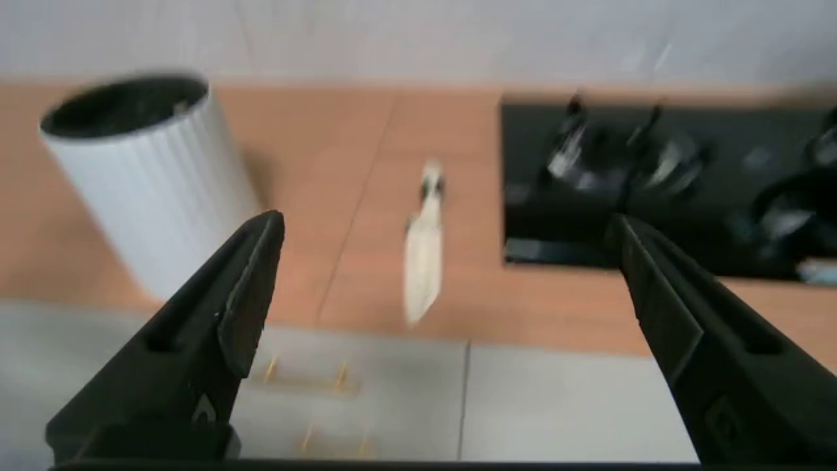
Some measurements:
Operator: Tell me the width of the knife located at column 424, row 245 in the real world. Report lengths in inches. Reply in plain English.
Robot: The real width of the knife located at column 424, row 245 is roughly 1.8 inches.
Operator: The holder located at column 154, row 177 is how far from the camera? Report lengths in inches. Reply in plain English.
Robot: In camera coordinates, the holder located at column 154, row 177 has a depth of 14.9 inches.
